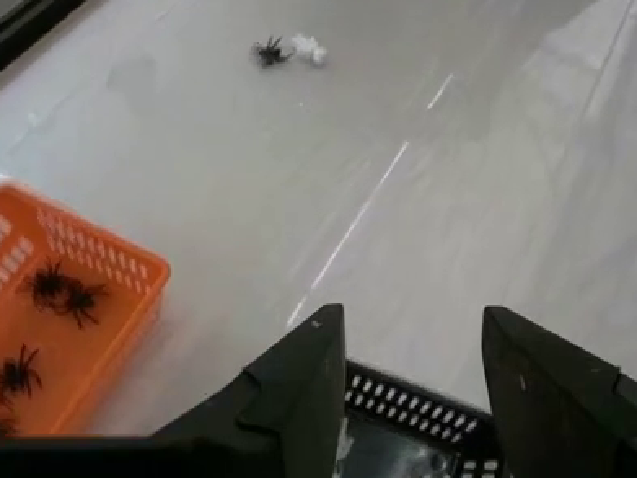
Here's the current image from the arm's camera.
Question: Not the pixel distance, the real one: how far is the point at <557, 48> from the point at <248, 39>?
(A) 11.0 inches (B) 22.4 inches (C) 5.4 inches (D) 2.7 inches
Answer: (A) 11.0 inches

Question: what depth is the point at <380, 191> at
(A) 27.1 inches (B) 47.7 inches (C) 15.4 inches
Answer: (C) 15.4 inches

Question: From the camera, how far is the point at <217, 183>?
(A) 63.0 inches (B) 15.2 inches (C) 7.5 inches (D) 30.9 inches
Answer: (B) 15.2 inches

